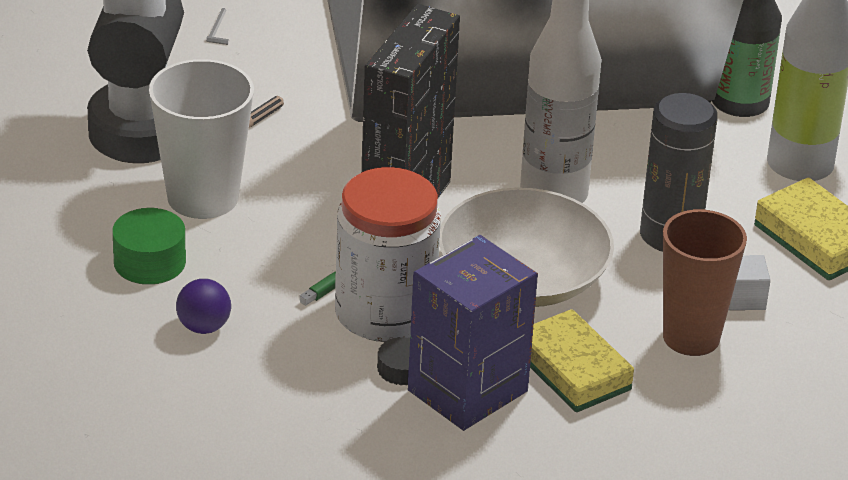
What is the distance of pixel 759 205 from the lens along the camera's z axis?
2.293m

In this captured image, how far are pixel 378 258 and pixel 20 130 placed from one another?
432 mm

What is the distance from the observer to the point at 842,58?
228.9 cm

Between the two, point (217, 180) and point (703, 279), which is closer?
point (703, 279)

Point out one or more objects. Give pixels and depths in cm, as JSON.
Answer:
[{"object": "box", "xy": [413, 97], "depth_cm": 218.3}, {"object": "bowl", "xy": [536, 236], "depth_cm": 227.1}]

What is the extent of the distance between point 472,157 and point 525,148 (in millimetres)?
84

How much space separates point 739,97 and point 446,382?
499 millimetres

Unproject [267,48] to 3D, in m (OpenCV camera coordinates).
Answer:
(-0.145, -0.178, 2.493)

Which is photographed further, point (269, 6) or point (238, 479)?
point (269, 6)

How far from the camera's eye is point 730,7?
7.637ft

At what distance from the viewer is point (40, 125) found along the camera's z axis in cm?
238.3

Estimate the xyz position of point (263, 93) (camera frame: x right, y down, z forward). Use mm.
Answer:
(-145, -133, 2435)

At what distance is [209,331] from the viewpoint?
7.062 feet

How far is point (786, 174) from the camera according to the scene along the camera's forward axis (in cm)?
236.4

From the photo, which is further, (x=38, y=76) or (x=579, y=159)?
(x=38, y=76)

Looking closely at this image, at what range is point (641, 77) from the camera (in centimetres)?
240.0

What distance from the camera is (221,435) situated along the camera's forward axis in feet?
6.803

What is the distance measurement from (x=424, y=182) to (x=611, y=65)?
31.4 cm
